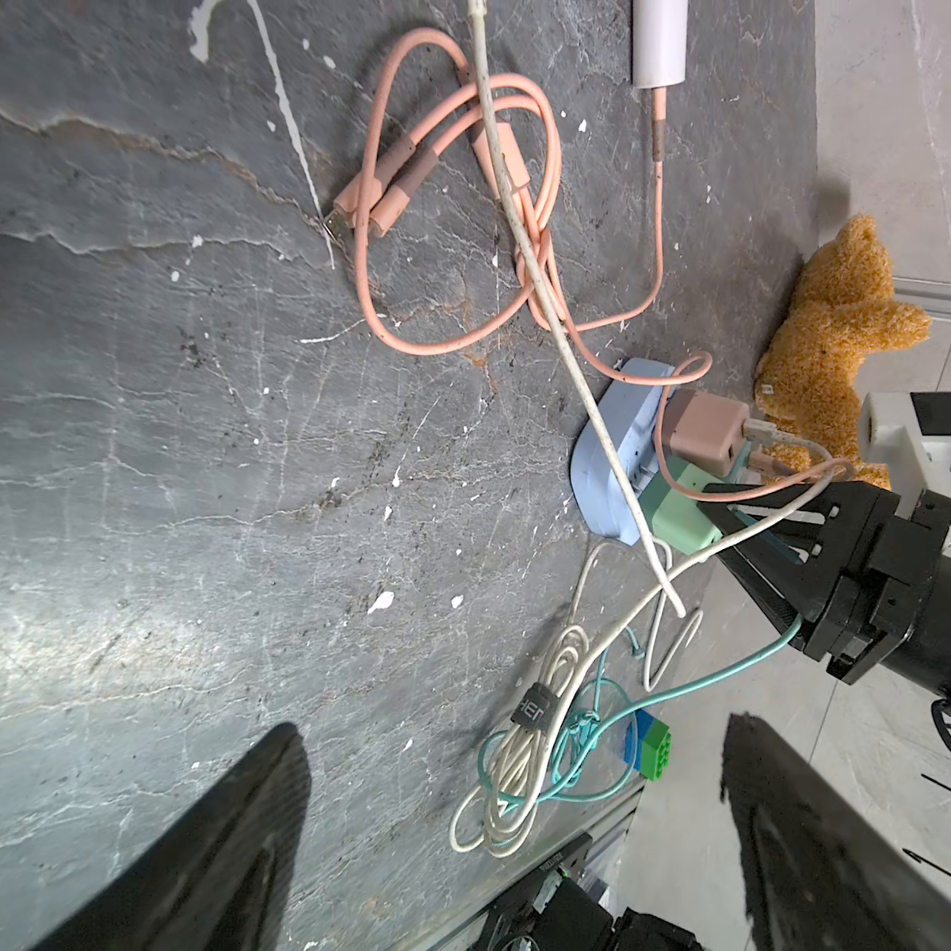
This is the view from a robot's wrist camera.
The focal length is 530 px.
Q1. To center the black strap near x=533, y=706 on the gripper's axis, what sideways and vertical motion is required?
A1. right 0.9 cm, down 19.5 cm

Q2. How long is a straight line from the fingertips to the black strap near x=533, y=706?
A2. 25.8 cm

